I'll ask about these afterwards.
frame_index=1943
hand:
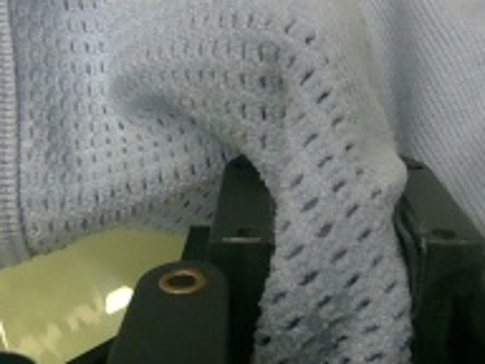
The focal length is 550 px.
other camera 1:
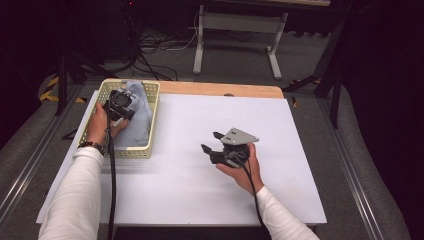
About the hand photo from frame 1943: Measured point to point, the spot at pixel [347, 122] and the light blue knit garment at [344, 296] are 1 in apart.
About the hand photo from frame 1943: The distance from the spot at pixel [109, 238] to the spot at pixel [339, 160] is 4 in.
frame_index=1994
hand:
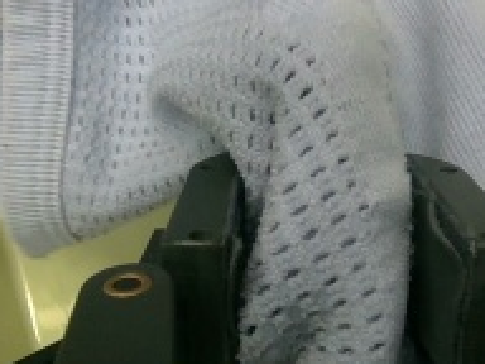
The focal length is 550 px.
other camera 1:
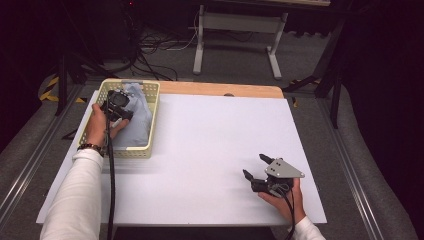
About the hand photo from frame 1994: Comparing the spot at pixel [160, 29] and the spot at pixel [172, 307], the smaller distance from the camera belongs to the spot at pixel [172, 307].
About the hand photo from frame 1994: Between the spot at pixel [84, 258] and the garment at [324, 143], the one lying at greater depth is the spot at pixel [84, 258].
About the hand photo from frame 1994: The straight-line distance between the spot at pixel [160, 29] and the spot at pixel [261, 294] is 2 in.
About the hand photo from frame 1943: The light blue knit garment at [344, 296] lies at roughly 3 in from the camera.
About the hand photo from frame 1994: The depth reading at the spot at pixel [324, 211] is 3 in.
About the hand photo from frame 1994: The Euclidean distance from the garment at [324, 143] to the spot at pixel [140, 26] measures 2 in.
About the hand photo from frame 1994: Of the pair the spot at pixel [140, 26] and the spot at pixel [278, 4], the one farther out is the spot at pixel [140, 26].
